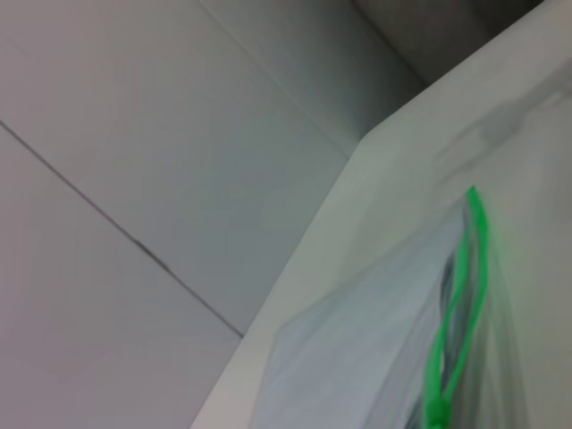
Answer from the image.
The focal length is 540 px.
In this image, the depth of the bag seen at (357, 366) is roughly 38.1 cm.
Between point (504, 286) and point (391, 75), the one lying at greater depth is point (391, 75).
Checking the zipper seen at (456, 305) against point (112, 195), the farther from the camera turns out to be point (112, 195).
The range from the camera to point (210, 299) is 63.4 cm.
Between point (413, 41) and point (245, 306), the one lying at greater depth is point (413, 41).
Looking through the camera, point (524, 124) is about 47.9 cm away.
